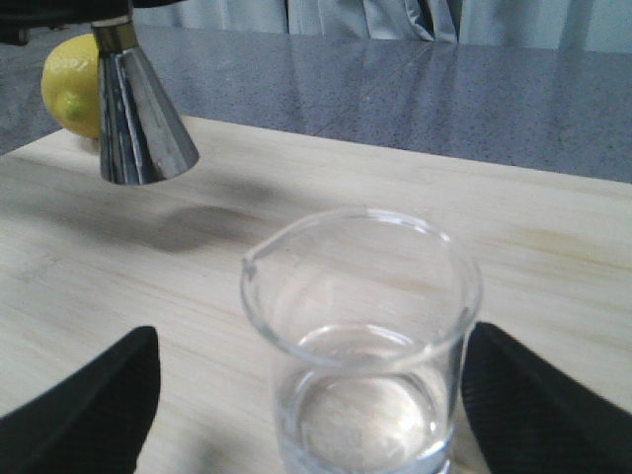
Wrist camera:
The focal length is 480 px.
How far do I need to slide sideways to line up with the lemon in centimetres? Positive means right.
-14.1
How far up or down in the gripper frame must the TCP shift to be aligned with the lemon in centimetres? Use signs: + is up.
5.8
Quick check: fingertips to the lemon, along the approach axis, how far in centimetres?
20.0
